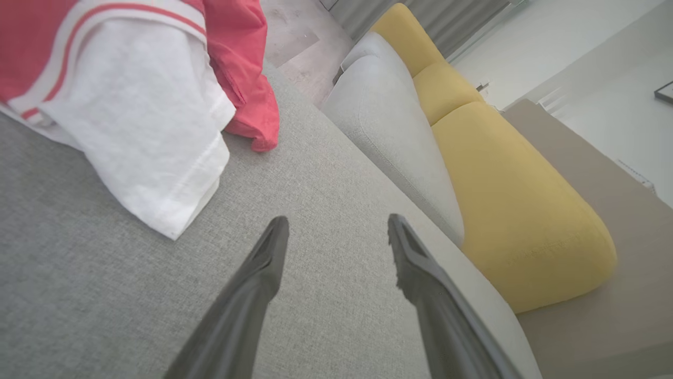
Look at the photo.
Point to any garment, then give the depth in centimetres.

x=142, y=121, 13.4 centimeters

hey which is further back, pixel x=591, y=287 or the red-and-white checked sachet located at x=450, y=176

Not in the image.

